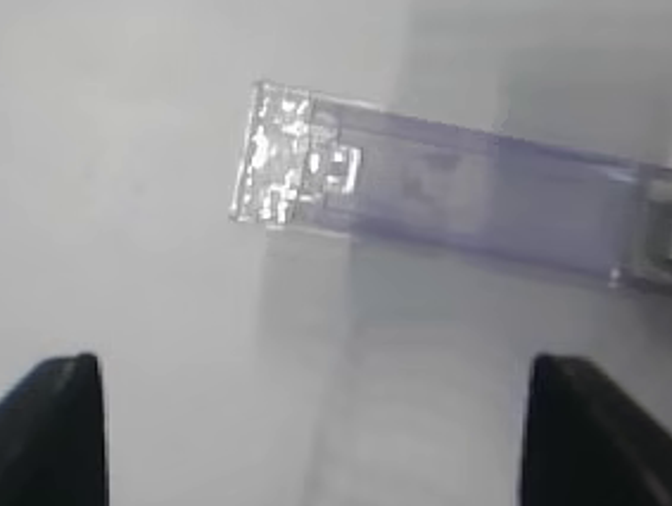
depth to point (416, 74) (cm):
31.3
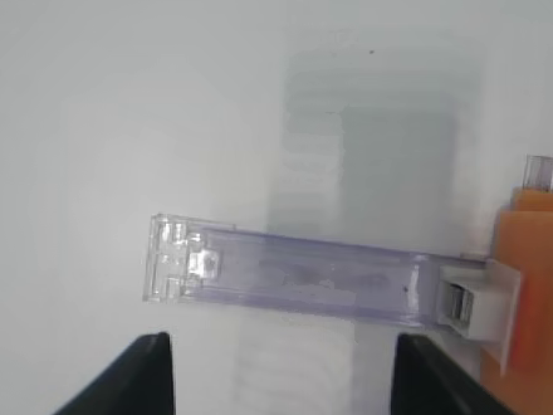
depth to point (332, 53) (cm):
27.9
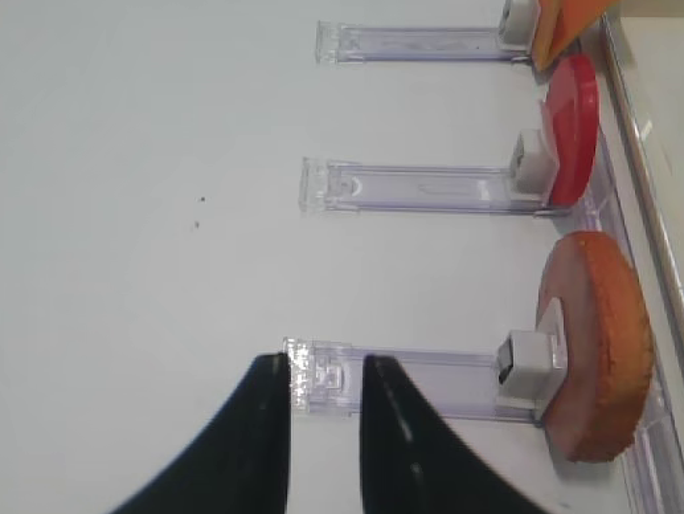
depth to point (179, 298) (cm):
36.7
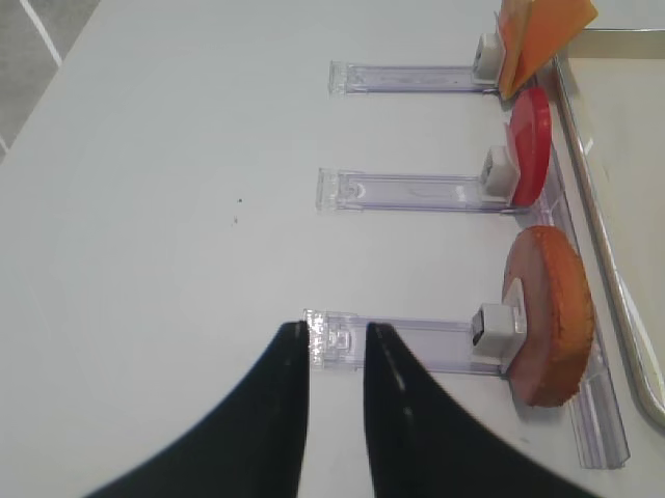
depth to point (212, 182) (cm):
42.3
